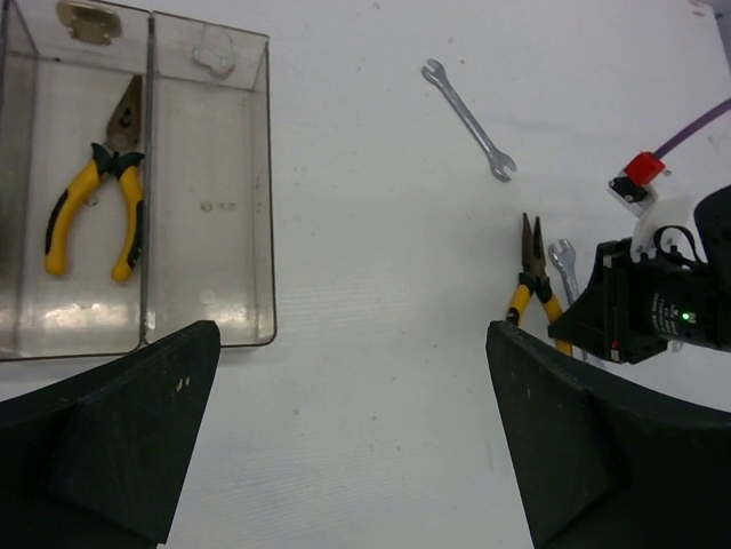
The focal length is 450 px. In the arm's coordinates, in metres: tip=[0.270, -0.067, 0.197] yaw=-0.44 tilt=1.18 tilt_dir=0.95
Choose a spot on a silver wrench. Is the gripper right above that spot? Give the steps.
Silver wrench: pixel (435, 74)
Where the gripper would land: (253, 369)
Error right in the image ≈ 0.164 m
Error up in the image ≈ 0.300 m
Image right, in the arm's axes = (cos(yaw), sin(yaw)) = (cos(-0.44), sin(-0.44)) = (0.905, -0.426)
Image up, in the arm's axes = (-sin(yaw), cos(yaw)) = (0.426, 0.905)
Move = error right * image right + error up * image up = 0.164 * (0.905, -0.426) + 0.300 * (0.426, 0.905) = (0.276, 0.202) m
Target = tip + move = (0.270, -0.067) + (0.276, 0.202) = (0.546, 0.135) m
Distance to move = sqrt(0.276^2 + 0.202^2) = 0.342 m
Lined up (within 0.02 m)? 0.342 >= 0.02, so no
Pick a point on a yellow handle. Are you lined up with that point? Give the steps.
Yellow handle: pixel (130, 185)
Where the gripper would land: (253, 369)
Error right in the image ≈ -0.095 m
Error up in the image ≈ 0.121 m
Image right, in the arm's axes = (cos(yaw), sin(yaw)) = (cos(-0.44), sin(-0.44)) = (0.905, -0.426)
Image up, in the arm's axes = (-sin(yaw), cos(yaw)) = (0.426, 0.905)
Move = error right * image right + error up * image up = -0.095 * (0.905, -0.426) + 0.121 * (0.426, 0.905) = (-0.034, 0.150) m
Target = tip + move = (0.270, -0.067) + (-0.034, 0.150) = (0.236, 0.083) m
Distance to move = sqrt((-0.034)^2 + 0.150^2) = 0.154 m
Lined up (within 0.02 m)? 0.154 >= 0.02, so no
